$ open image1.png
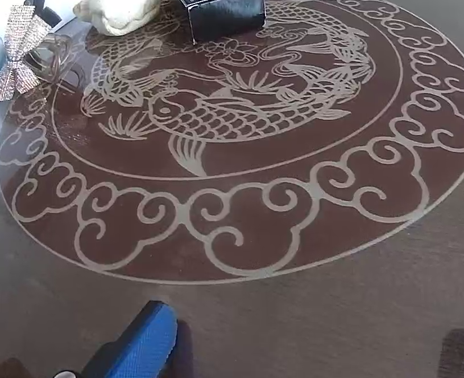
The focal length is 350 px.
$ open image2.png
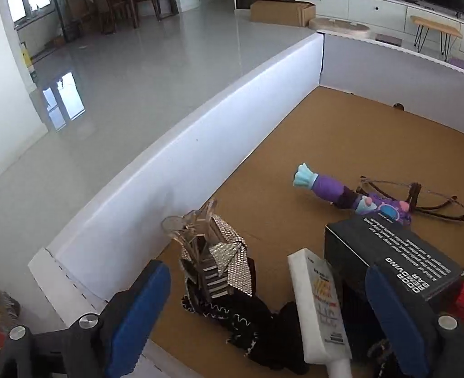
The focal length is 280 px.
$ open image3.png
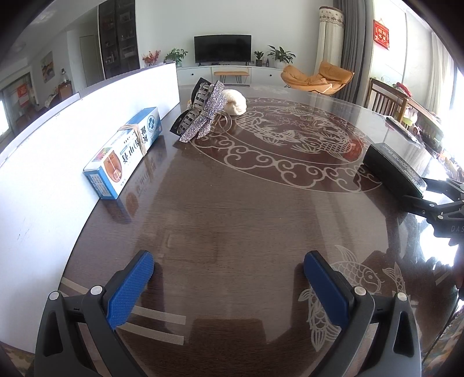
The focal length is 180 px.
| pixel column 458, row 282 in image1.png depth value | 10.7 cm. |
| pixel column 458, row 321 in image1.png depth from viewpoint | 9.8 cm. |
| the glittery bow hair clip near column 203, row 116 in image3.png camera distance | 19.5 cm. |
